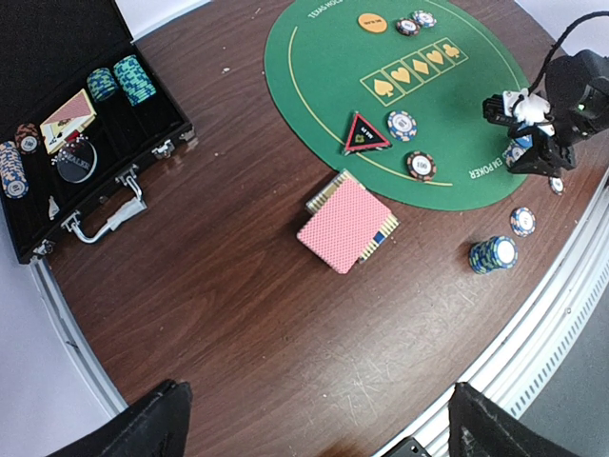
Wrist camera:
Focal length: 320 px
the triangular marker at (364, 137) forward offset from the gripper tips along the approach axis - 34.6 centimetres
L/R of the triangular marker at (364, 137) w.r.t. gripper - right
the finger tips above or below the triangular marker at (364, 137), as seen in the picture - below
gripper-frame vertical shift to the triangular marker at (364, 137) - 4.2 centimetres up
